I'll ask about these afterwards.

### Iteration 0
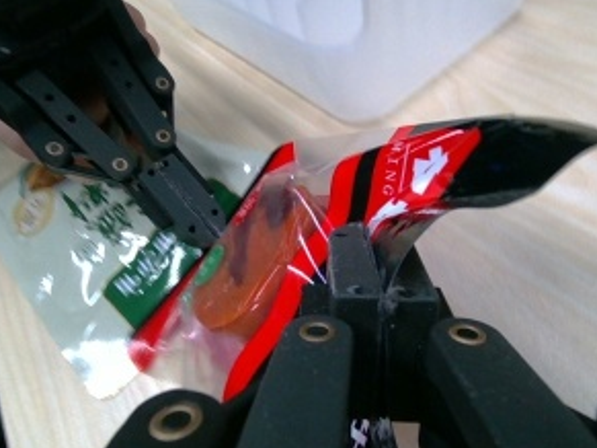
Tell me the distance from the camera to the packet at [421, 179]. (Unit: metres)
Roughly 0.094 m from the viewpoint.

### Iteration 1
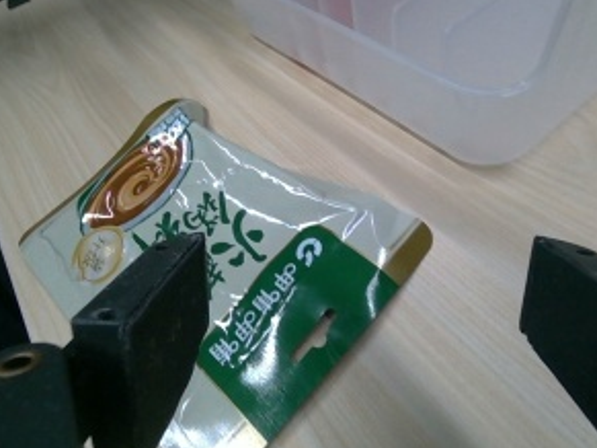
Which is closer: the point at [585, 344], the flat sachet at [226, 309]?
The point at [585, 344] is nearer.

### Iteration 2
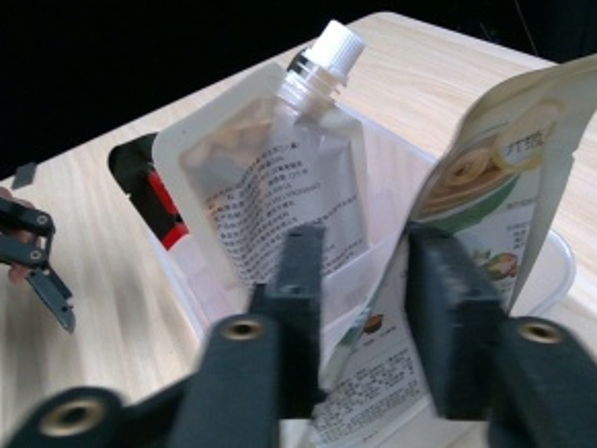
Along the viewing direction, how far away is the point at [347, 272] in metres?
Close to 0.232 m.
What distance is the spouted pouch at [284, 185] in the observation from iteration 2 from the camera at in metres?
Depth: 0.202 m.
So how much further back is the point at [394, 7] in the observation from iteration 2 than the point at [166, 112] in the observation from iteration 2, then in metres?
By about 0.661 m.
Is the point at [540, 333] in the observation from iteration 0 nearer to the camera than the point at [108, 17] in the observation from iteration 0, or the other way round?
That's the point at [540, 333] in the observation from iteration 0.
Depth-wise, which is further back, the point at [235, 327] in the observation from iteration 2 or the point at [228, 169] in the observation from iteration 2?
The point at [228, 169] in the observation from iteration 2.
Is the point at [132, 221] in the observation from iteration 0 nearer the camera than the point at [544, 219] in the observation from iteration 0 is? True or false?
False
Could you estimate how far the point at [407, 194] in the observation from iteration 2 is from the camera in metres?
The camera is 0.257 m from the point at [407, 194] in the observation from iteration 2.
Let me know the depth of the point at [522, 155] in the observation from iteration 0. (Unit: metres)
0.080 m or so.
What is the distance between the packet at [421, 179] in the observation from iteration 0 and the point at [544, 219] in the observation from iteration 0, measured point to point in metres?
Just about 0.100 m.
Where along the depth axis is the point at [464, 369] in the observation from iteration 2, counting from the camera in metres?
About 0.072 m from the camera.
